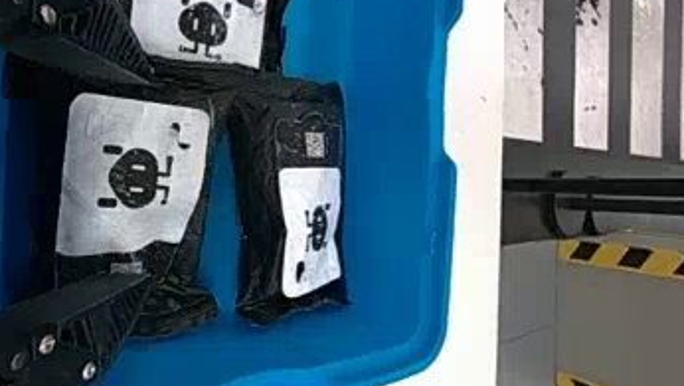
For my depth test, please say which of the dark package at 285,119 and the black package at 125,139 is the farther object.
dark package

